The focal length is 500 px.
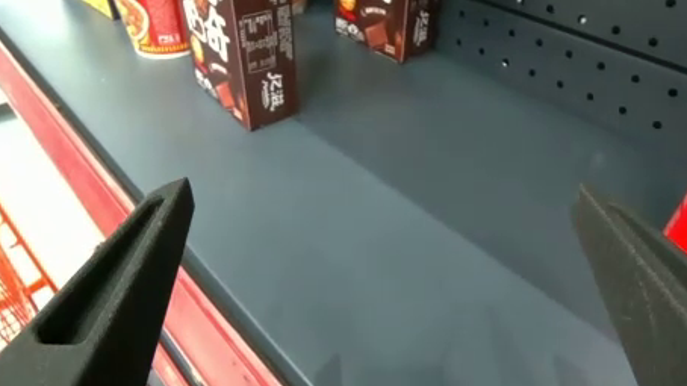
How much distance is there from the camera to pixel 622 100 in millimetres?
358

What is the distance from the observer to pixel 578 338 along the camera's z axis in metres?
0.26

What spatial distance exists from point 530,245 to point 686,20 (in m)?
0.17

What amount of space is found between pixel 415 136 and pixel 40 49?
1.250 ft

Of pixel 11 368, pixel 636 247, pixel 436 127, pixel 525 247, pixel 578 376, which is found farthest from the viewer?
pixel 436 127

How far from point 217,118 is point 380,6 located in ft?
0.60

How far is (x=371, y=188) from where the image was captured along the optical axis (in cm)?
34.3

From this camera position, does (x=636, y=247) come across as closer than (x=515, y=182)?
Yes

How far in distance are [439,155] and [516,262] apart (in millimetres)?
107

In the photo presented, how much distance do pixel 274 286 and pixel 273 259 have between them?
20mm

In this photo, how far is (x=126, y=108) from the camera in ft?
1.35

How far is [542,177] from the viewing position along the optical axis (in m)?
0.35

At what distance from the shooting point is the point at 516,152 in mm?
369

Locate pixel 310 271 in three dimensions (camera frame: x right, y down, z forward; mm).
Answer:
(-19, 46, 290)

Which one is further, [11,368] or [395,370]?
[395,370]

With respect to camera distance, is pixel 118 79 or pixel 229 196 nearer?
pixel 229 196

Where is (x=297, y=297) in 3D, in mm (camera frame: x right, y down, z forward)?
(-26, 59, 276)

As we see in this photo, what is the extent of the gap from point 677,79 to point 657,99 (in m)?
0.02

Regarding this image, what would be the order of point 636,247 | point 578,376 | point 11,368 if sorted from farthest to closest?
point 578,376 > point 636,247 > point 11,368

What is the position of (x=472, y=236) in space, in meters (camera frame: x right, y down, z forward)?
(0.082, 0.028, 0.311)

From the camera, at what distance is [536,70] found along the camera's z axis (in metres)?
0.40

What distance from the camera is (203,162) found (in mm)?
362

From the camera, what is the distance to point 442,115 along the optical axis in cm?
40.5
